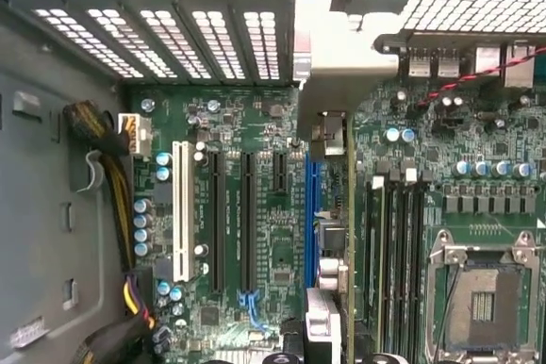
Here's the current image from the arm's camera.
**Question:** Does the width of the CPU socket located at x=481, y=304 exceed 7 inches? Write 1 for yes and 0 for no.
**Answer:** 0

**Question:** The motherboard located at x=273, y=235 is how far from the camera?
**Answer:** about 9.6 inches

